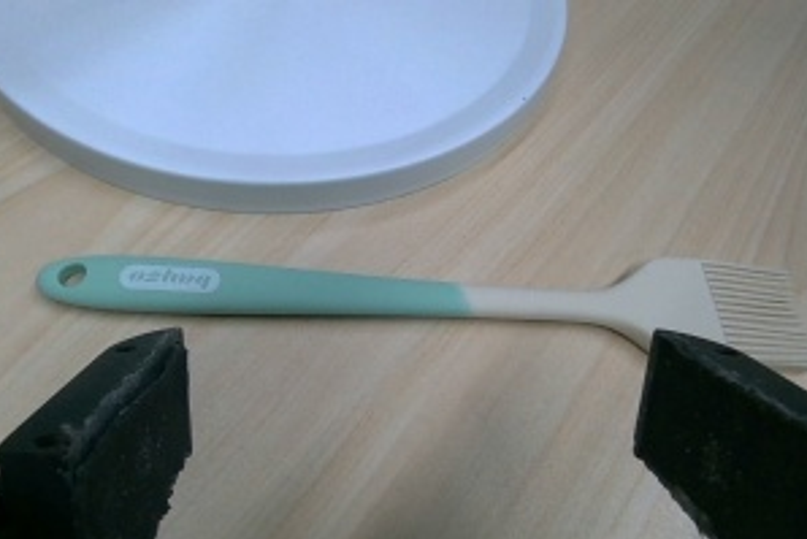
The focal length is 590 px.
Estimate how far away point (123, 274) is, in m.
0.146
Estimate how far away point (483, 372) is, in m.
0.150
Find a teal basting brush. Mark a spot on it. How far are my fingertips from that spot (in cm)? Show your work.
Where the fingertips would meet: pixel (413, 364), depth ≈ 11.4 cm
Teal basting brush: pixel (399, 291), depth ≈ 15.2 cm
Ahead = object depth − fingertip depth = 15.2 − 11.4 = 3.8 cm
Right of the fingertips ≈ 0.0 cm
Down from the fingertips ≈ -1.6 cm
Total distance = √(ahead² + right² + down²) = √(3.8² + 0.0² + (-1.6)²) = 4.1 cm
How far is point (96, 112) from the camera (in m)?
0.168
